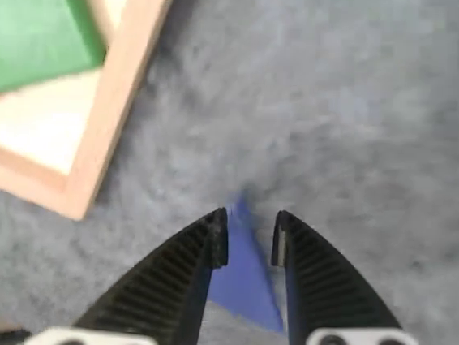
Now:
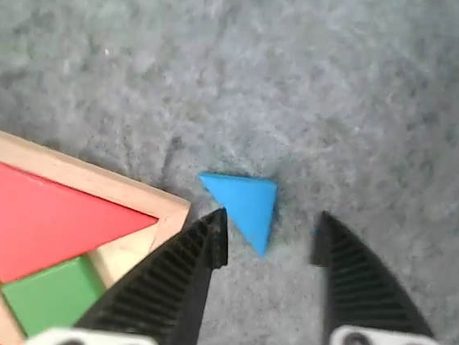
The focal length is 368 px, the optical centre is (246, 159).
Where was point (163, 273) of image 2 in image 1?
on the gripper
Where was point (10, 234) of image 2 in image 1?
out of view
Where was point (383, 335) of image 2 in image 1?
on the gripper
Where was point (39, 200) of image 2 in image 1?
out of view
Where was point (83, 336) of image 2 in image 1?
on the gripper
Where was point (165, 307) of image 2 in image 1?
on the gripper
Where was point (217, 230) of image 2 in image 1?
on the gripper
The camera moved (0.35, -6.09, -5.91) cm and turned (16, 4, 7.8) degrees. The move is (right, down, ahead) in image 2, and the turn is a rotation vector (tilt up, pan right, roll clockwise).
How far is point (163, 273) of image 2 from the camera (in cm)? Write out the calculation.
Same point in image 1: it moves with the camera, so can't triangulate
Estimated depth: about 9.6 cm
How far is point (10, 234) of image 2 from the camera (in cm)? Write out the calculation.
Same point in image 1: out of view, so can't triangulate
Estimated depth: about 15.4 cm
